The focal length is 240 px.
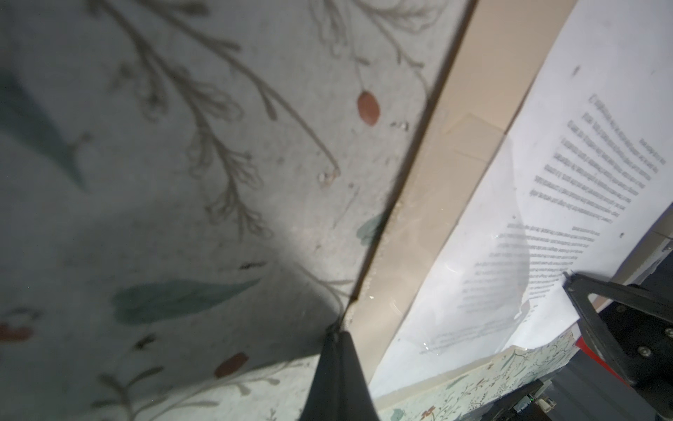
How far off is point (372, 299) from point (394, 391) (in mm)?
92

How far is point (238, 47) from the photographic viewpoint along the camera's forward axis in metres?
0.043

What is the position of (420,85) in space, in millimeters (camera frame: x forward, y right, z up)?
(61, 22, 30)

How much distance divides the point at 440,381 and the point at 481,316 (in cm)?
7.1

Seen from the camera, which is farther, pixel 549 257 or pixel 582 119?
pixel 549 257

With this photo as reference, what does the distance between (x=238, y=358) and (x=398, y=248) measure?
0.064m

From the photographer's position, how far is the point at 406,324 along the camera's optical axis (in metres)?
0.113

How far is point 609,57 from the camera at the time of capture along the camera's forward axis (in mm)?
86

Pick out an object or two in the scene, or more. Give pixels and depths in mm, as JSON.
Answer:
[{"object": "printed sheet", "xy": [600, 109], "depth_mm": 99}]

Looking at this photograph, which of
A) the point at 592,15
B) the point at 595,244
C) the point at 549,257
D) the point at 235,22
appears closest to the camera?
the point at 235,22

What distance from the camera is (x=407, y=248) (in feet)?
0.288

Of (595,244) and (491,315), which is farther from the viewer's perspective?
(595,244)

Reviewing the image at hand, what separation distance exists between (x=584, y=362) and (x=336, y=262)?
2.726 feet

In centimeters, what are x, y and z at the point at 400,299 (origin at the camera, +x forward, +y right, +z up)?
(10.1, 2.8, -3.5)

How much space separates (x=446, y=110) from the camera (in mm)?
68

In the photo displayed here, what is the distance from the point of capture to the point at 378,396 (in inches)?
5.51

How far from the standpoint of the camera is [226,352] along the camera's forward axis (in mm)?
74

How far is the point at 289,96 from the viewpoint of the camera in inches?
1.95
